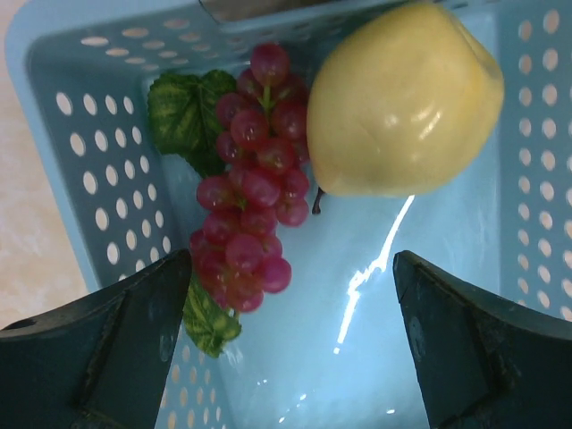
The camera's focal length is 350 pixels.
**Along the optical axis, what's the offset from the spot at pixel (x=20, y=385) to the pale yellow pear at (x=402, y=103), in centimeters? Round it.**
6 cm.

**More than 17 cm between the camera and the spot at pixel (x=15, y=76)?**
Nope.

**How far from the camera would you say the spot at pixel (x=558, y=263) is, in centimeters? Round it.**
17 cm.

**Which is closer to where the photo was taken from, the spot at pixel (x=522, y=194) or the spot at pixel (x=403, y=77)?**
The spot at pixel (x=403, y=77).

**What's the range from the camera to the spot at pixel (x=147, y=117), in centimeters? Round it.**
18 cm.

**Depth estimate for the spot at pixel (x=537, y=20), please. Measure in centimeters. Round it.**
15 cm.

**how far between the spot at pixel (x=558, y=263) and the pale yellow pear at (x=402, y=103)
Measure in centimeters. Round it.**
12 cm.

